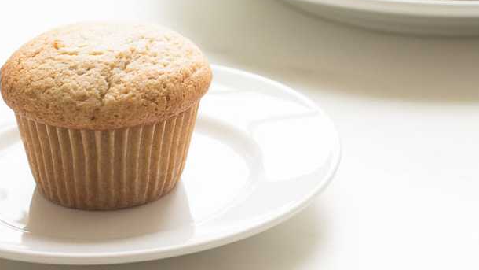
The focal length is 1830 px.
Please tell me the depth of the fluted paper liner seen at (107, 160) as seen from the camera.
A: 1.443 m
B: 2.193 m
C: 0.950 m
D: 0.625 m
D
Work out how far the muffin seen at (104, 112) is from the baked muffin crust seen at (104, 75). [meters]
0.014 m
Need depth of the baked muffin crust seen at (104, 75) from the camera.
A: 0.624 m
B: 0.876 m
A
